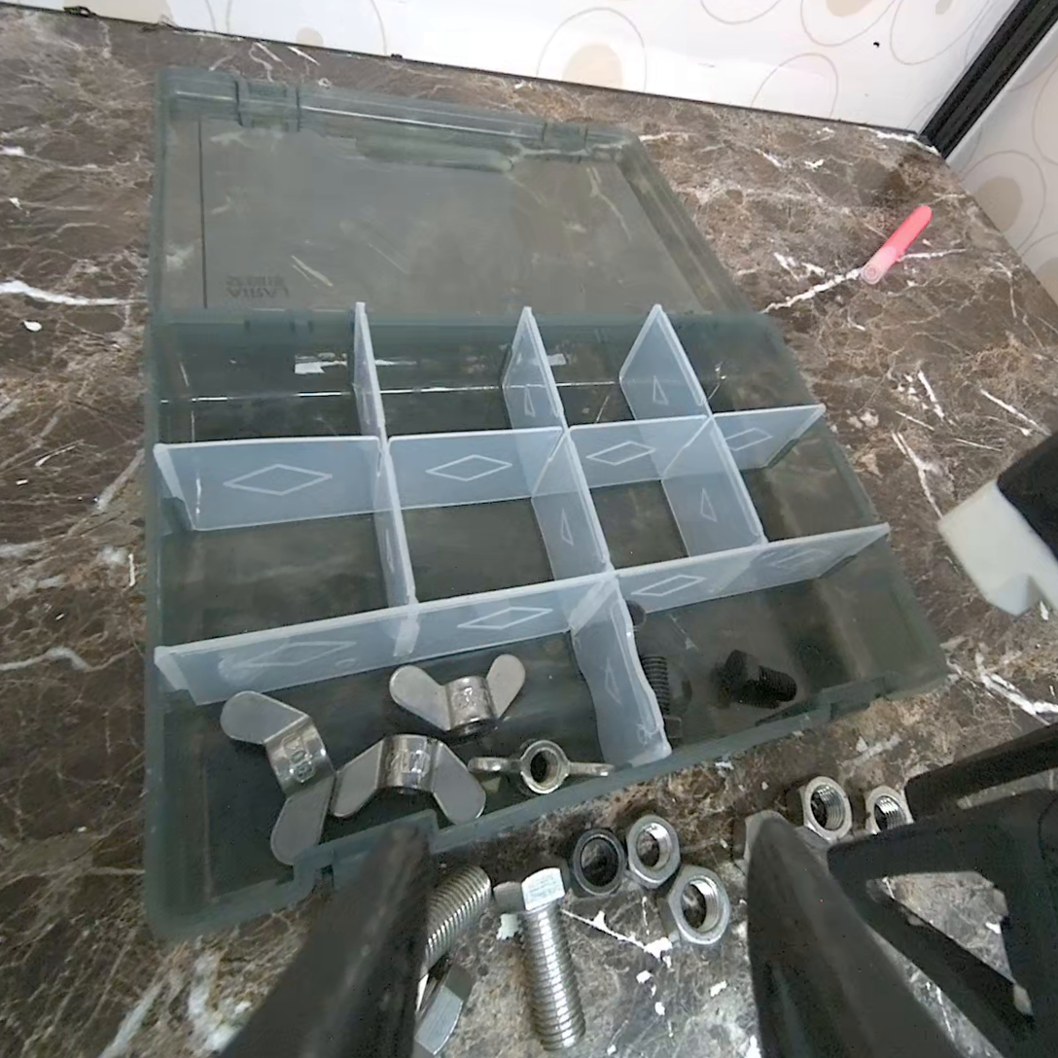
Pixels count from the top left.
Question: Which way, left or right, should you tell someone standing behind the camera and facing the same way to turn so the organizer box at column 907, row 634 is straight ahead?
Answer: right

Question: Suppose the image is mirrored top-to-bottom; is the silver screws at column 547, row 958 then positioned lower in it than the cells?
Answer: no

